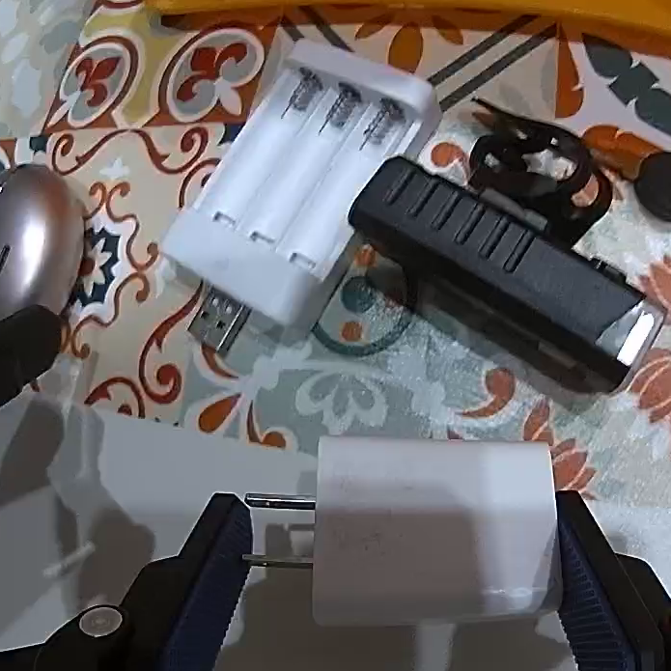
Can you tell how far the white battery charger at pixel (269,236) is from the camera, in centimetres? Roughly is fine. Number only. 16
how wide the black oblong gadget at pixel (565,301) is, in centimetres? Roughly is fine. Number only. 2
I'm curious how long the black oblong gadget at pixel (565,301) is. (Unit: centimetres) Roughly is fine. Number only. 7
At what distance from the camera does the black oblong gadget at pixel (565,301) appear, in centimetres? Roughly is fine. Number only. 12
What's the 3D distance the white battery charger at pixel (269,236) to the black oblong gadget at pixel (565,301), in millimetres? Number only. 82
